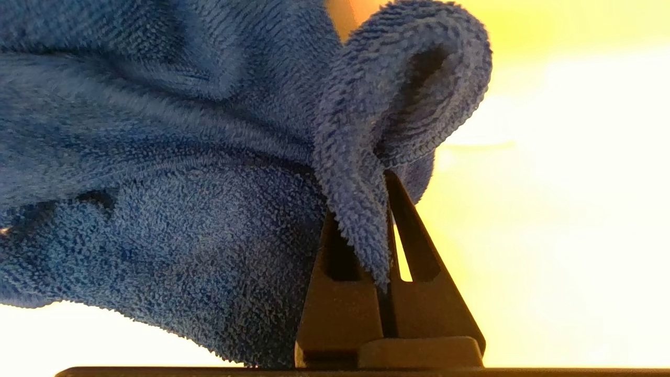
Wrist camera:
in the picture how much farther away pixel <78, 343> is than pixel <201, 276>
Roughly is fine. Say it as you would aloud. three centimetres
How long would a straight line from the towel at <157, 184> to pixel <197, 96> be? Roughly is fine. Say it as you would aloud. four centimetres
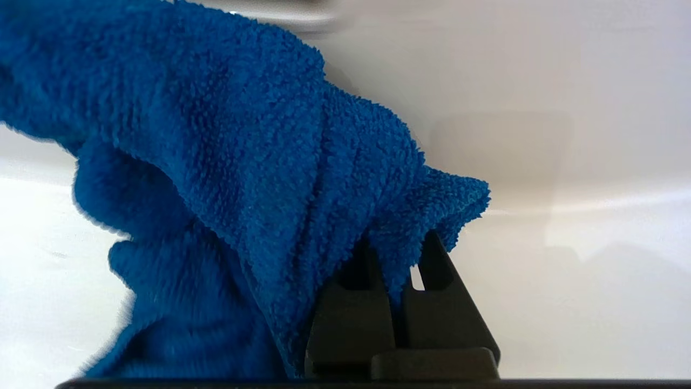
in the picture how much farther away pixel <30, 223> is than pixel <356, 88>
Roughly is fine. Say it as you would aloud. four centimetres
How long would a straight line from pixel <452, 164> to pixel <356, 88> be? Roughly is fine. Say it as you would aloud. six centimetres
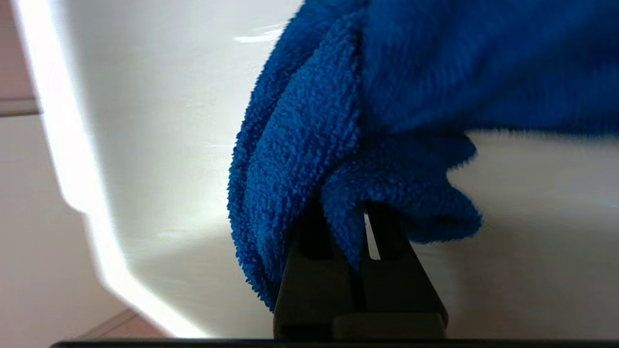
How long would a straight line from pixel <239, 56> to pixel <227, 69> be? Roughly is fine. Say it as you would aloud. one centimetre
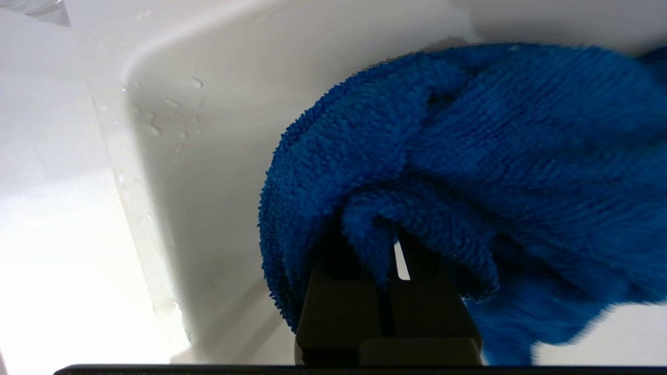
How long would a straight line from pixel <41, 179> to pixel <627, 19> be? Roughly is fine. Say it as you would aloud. thirty-three centimetres
